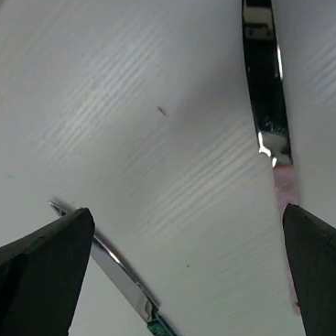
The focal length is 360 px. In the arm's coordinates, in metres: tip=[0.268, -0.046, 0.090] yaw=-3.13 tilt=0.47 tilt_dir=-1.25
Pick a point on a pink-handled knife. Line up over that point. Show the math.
Pink-handled knife: at (267, 82)
Spot straight below the gripper: (209, 153)
Error right in the picture: about 0.030 m
Error up in the picture: about 0.042 m
Picture right, in the arm's axes = (cos(yaw), sin(yaw)) = (cos(-3.13), sin(-3.13)) = (-1.000, -0.012)
Picture up, in the arm's axes = (-sin(yaw), cos(yaw)) = (0.012, -1.000)
Move = error right * picture right + error up * picture up = 0.030 * (-1.000, -0.012) + 0.042 * (0.012, -1.000) = (-0.029, -0.042) m
Goal = tip + move = (0.268, -0.046) + (-0.029, -0.042) = (0.239, -0.088) m
Distance to move = sqrt((-0.029)^2 + (-0.042)^2) = 0.051 m
Lined up before the move (within 0.02 m)? 0.051 >= 0.02, so no
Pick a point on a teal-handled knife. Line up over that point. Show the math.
Teal-handled knife: at (134, 293)
Spot straight below the gripper: (209, 153)
Error right in the picture: about -0.058 m
Error up in the picture: about -0.116 m
Picture right, in the arm's axes = (cos(yaw), sin(yaw)) = (cos(-3.13), sin(-3.13)) = (-1.000, -0.012)
Picture up, in the arm's axes = (-sin(yaw), cos(yaw)) = (0.012, -1.000)
Move = error right * picture right + error up * picture up = -0.058 * (-1.000, -0.012) + (-0.116) * (0.012, -1.000) = (0.057, 0.117) m
Goal = tip + move = (0.268, -0.046) + (0.057, 0.117) = (0.325, 0.071) m
Distance to move = sqrt(0.057^2 + 0.117^2) = 0.130 m
Lined up before the move (within 0.02 m)? 0.130 >= 0.02, so no
